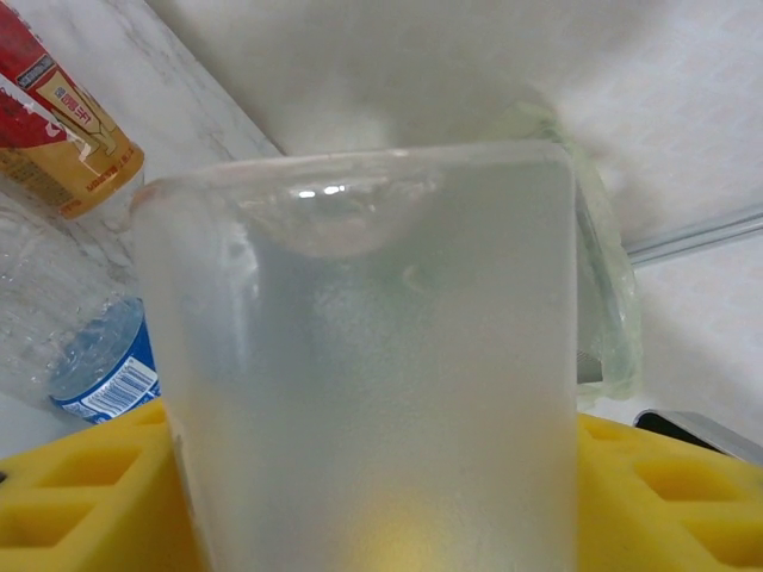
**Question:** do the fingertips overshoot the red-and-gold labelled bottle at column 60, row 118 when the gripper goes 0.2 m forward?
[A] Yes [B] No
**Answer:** A

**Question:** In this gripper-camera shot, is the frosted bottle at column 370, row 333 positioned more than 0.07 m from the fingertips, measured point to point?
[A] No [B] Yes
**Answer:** A

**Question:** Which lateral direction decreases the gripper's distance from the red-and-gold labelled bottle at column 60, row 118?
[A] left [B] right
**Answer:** A

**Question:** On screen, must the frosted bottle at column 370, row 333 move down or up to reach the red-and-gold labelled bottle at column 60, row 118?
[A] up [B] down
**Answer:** A

